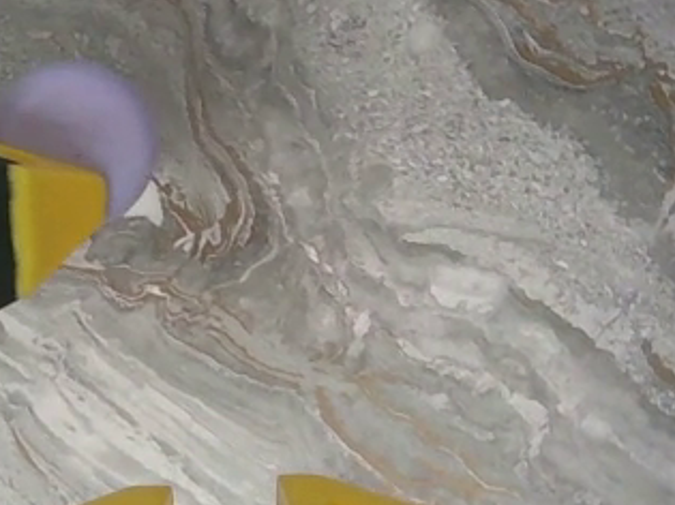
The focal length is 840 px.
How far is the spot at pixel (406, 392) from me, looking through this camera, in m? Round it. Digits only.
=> 0.29
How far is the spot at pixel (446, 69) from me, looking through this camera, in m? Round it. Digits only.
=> 0.30
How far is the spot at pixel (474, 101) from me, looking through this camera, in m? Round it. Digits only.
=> 0.30
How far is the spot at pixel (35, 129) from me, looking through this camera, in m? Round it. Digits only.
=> 0.22
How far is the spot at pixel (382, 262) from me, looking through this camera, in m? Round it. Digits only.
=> 0.30
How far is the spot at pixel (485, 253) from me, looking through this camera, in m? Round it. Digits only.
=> 0.29
